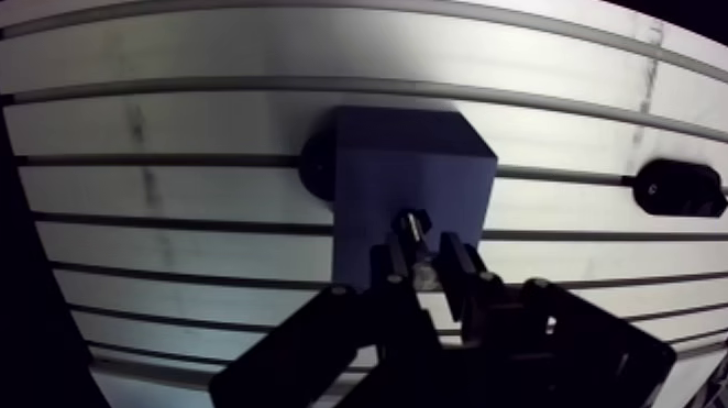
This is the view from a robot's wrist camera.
* **slotted aluminium table (x, y):** <191, 120>
* **farther item, the blue block vs the surface at <238, 342>:** surface at <238, 342>
* **3D distance between the surface at <500, 154> and the surface at <641, 73> (millimetres):** 122
